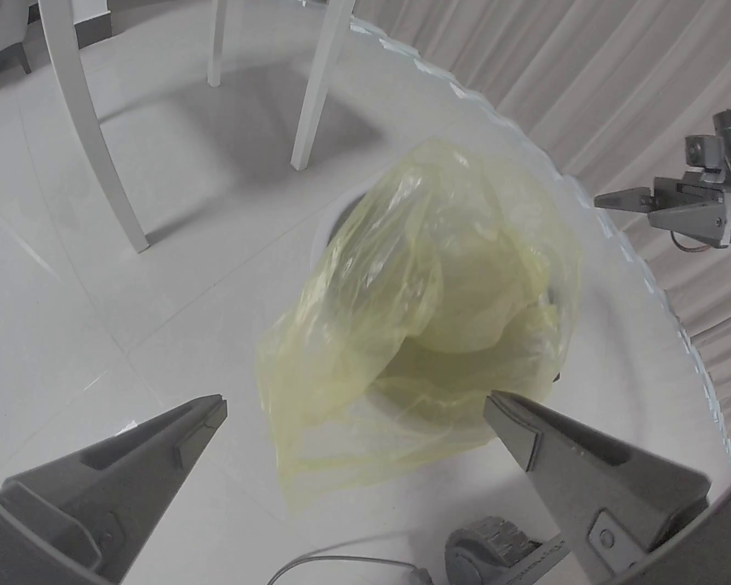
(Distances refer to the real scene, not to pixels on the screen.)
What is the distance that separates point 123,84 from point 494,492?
1.20 m

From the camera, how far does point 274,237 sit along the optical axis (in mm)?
453

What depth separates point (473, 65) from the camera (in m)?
0.99

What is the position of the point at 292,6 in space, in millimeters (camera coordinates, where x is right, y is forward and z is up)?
(-363, 1004, 1486)

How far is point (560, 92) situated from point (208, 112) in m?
1.29

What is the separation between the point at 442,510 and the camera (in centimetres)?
37.3

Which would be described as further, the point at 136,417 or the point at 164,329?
the point at 164,329

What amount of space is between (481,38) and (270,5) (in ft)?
3.44

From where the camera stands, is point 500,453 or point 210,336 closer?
point 210,336

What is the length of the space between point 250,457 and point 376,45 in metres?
1.54

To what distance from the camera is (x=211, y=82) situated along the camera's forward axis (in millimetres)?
536

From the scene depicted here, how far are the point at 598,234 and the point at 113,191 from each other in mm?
1482

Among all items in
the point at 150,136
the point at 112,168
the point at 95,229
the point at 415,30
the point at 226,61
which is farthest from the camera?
the point at 415,30

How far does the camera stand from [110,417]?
0.873ft

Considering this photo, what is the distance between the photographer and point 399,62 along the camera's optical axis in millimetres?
1001

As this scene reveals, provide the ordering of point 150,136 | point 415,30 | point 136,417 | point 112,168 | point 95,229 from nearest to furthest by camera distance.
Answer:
point 112,168, point 136,417, point 95,229, point 150,136, point 415,30

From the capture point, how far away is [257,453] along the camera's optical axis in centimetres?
32.5

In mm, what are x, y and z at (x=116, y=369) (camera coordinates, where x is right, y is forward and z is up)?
(-324, 290, -112)

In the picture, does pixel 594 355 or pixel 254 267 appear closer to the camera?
pixel 254 267

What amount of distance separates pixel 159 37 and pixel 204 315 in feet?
3.32

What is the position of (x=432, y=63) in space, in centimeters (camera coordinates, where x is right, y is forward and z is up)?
(33.8, 107.2, 106.8)

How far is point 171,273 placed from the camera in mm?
366

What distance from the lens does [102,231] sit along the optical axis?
33.8 cm
